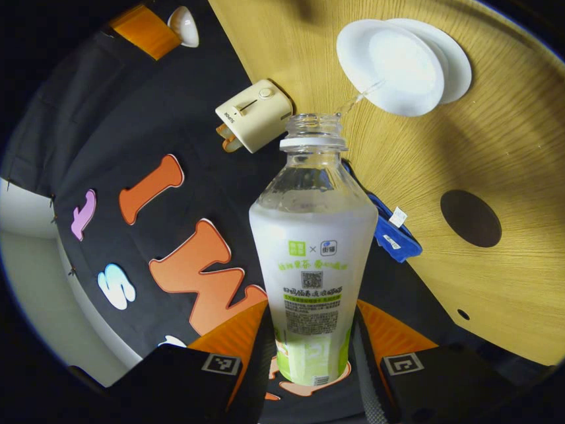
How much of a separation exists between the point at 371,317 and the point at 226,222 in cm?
49.0

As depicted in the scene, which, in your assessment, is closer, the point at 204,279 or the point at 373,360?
the point at 373,360

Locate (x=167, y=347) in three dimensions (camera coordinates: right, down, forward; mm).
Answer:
(-56, 69, 67)

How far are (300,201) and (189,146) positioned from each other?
1.754 feet

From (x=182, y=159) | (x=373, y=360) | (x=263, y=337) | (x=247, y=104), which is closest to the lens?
(x=373, y=360)

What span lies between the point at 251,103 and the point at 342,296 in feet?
1.36

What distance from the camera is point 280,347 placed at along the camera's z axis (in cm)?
10.8

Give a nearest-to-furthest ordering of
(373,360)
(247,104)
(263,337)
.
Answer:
(373,360)
(263,337)
(247,104)

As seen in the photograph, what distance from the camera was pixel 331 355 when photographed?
9.6cm

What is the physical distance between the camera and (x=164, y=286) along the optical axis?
53.3 cm

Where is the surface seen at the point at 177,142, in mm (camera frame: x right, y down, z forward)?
(-289, -209, 495)

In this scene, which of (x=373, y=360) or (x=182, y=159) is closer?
(x=373, y=360)

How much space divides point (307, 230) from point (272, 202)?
0.80 inches

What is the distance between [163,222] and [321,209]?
58.4cm

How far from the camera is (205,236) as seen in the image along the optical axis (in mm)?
535

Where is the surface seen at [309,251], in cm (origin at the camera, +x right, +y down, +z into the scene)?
(1.0, 1.6, 7.5)

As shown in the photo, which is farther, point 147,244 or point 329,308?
point 147,244

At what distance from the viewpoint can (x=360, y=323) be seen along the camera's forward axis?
97 millimetres

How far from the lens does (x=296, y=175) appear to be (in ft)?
0.28

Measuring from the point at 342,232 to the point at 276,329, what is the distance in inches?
3.21

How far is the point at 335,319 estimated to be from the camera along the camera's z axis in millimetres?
89

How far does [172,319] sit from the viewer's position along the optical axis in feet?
1.72

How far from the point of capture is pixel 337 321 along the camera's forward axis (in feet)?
0.30
